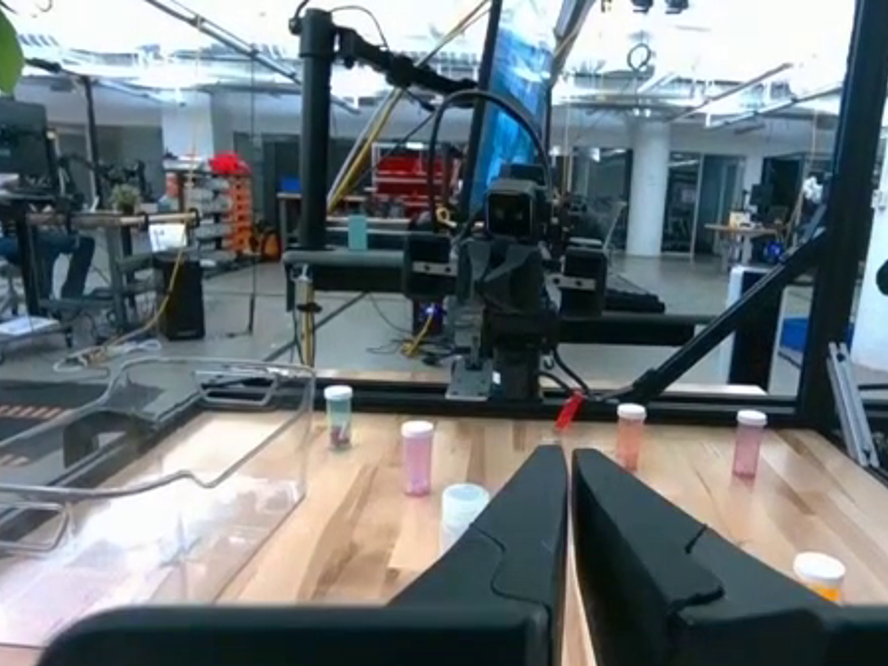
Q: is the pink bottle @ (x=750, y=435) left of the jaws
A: No
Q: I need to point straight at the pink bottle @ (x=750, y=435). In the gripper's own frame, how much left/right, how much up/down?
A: Right: 16.9 centimetres, down: 16.2 centimetres
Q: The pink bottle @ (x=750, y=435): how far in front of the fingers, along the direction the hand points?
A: Around 33.9 centimetres
